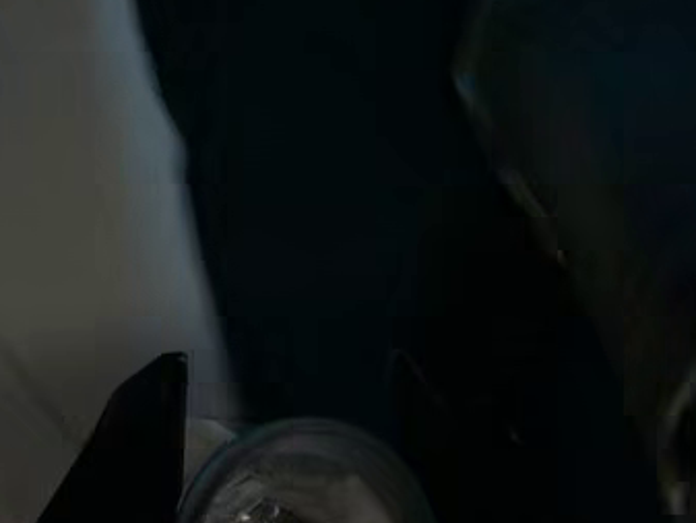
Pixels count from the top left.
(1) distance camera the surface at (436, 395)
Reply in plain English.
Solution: From the lens, the surface at (436, 395) is about 92 mm away.
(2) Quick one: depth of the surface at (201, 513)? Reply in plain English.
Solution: The surface at (201, 513) appears at a camera distance of 81 mm.
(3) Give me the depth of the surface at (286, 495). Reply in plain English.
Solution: The distance from the camera to the surface at (286, 495) is 96 mm.
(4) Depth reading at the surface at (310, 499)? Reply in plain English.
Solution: The image puts the surface at (310, 499) at a depth of 96 mm.
